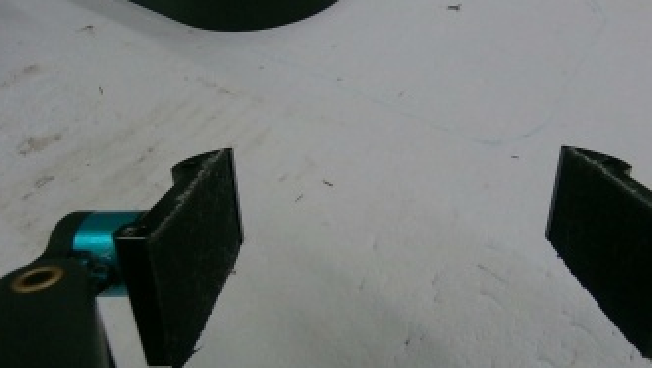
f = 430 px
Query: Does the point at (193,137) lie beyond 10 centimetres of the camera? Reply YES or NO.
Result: YES.
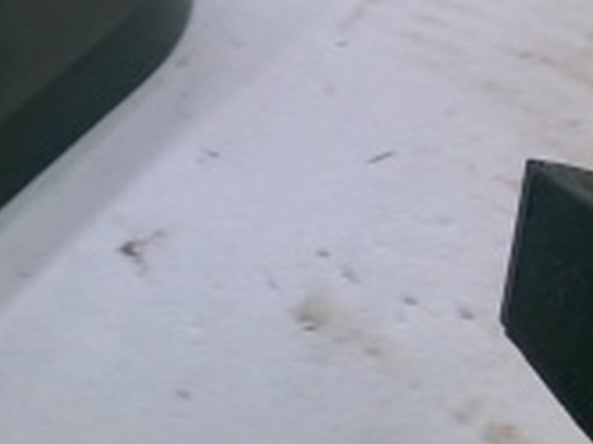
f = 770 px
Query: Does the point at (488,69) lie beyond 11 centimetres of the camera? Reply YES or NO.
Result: YES.
